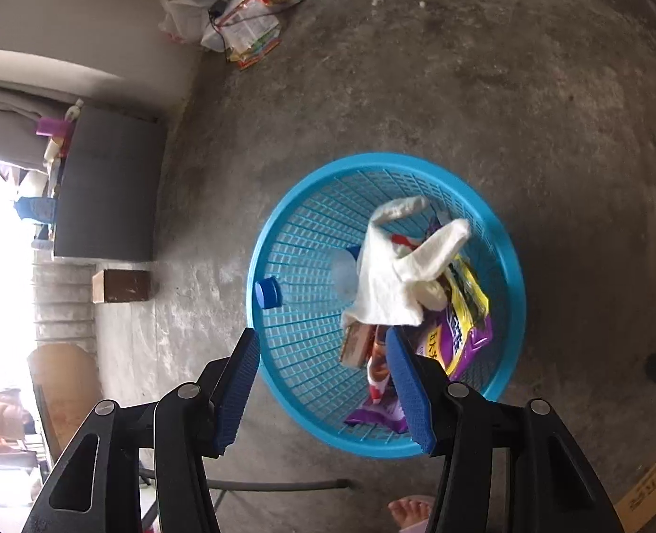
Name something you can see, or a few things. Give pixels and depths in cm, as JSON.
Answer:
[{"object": "blue basket", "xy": [511, 256], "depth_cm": 15.9}]

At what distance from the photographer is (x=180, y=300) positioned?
80.8cm

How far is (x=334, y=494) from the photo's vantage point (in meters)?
0.469

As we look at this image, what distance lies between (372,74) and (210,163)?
0.510m

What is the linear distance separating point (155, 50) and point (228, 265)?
896 millimetres

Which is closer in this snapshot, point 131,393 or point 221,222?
point 221,222

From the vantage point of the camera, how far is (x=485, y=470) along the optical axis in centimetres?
4.5

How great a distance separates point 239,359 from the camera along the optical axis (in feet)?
0.301

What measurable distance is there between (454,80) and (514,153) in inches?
6.27

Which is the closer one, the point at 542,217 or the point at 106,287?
the point at 542,217

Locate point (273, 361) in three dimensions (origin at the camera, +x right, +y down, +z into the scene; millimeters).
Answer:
(-56, 99, 287)

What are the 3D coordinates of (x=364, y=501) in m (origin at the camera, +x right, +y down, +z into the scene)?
(0.073, 0.463, 0.430)

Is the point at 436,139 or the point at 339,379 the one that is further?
the point at 436,139

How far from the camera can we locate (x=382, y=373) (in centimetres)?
25.5

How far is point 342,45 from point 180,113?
2.485 ft

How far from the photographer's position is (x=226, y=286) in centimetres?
66.2

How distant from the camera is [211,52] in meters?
0.838

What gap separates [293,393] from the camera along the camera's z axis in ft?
0.891
